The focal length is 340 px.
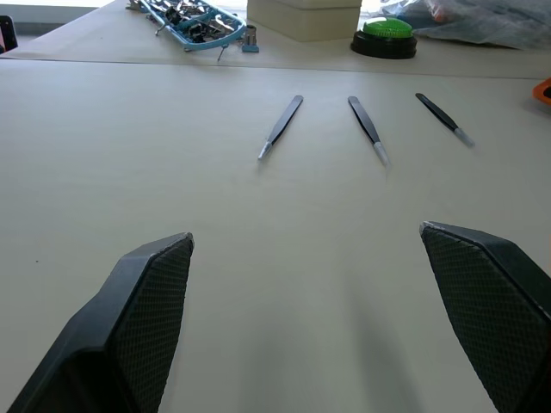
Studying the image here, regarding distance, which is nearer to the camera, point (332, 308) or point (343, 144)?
point (332, 308)

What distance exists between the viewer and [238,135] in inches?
10.44

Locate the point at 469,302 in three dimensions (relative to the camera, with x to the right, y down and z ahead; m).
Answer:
(0.045, 0.022, 0.077)

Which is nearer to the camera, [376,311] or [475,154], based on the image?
[376,311]

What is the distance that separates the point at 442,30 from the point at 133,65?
17.97 inches

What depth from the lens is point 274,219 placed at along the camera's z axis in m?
0.19

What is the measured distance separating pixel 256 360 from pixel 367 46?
1.471ft

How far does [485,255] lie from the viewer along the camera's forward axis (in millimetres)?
71

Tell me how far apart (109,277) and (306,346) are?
0.282 feet

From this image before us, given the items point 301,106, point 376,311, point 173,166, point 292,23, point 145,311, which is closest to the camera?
point 145,311

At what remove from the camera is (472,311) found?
3.00 inches

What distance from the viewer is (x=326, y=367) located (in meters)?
0.12

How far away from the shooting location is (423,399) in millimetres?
114

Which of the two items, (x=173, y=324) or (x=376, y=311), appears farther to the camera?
(x=376, y=311)

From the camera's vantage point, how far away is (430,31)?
529mm

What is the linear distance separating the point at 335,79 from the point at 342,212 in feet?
0.78

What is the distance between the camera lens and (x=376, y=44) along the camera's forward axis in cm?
44.7

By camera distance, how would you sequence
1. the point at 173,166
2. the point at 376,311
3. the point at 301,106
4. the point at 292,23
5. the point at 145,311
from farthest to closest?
the point at 292,23, the point at 301,106, the point at 173,166, the point at 376,311, the point at 145,311

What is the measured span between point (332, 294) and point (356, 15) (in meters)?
0.50

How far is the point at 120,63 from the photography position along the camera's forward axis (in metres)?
0.39

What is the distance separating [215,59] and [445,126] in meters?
0.27

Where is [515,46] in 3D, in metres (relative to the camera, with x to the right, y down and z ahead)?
(0.371, -0.247, 0.517)

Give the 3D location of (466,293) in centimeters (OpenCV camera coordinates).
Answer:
(4.5, 2.1, 7.9)
